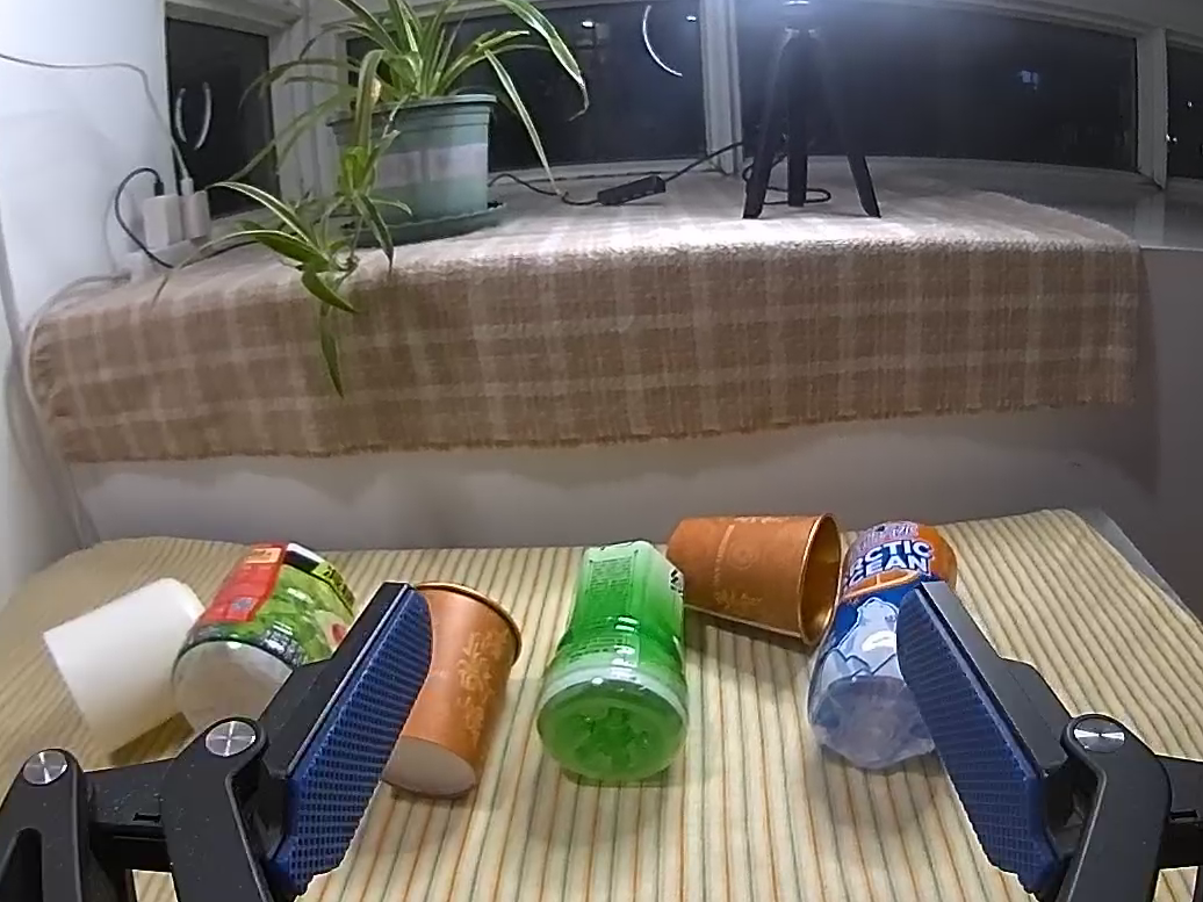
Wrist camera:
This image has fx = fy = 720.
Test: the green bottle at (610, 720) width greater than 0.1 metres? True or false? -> False.
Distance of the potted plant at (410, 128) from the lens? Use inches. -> 20.4 inches.
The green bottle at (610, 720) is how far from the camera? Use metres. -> 0.273 metres.
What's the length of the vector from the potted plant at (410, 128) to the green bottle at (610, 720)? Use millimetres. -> 463 millimetres.
